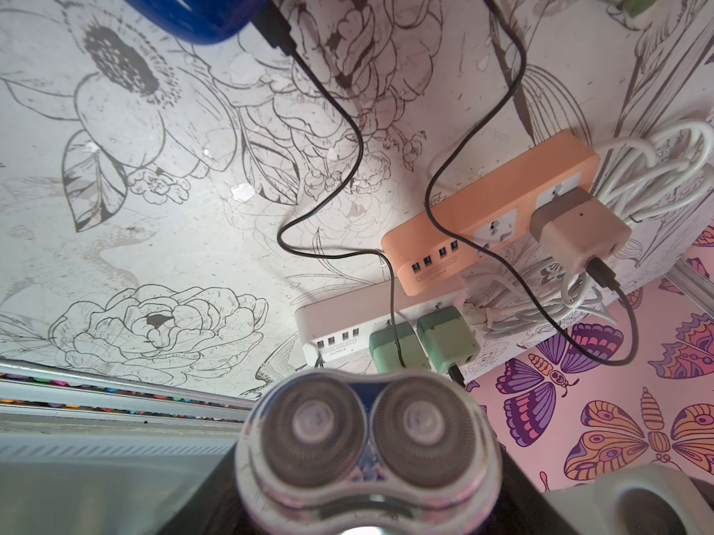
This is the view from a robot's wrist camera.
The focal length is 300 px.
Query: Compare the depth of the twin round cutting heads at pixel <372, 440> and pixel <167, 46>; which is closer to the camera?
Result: The twin round cutting heads at pixel <372, 440> is closest.
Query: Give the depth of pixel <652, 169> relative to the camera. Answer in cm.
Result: Around 25.4 cm.
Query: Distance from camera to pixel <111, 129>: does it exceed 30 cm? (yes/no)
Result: No
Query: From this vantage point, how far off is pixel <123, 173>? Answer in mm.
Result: Estimated at 139 mm.
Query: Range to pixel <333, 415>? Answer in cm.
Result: It's roughly 6.7 cm from the lens.
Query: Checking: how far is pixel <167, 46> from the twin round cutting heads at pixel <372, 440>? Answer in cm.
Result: Estimated: 14.2 cm.
